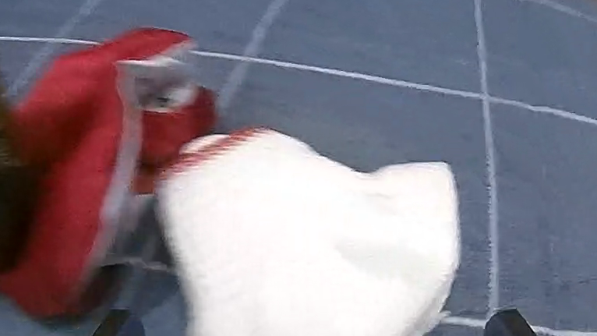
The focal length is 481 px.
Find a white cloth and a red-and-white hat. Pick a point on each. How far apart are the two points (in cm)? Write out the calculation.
White cloth: pixel (317, 256), depth ≈ 13.5 cm
Red-and-white hat: pixel (60, 194), depth ≈ 12.8 cm
Gap in the image plane ≈ 7.8 cm
Depth gap = 13.5 - 12.8 = 0.7 cm
Straight-line distance = sqrt(gap in the image plane^2 + depth gap^2) = sqrt(7.8^2 + 0.7^2) = 7.8 cm
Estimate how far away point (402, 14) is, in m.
0.269
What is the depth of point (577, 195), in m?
0.186
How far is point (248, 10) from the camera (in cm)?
26.7
